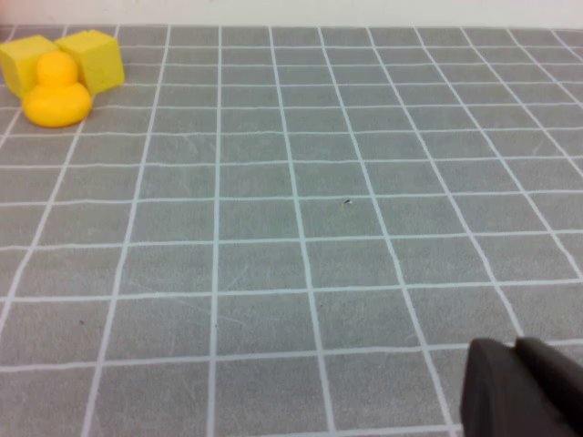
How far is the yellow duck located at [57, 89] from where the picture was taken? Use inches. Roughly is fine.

16 in

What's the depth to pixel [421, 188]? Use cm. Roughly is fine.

37 cm

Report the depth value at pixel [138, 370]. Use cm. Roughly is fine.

25 cm

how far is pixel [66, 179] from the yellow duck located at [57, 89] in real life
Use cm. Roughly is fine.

8 cm

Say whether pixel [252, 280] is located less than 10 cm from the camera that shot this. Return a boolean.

false

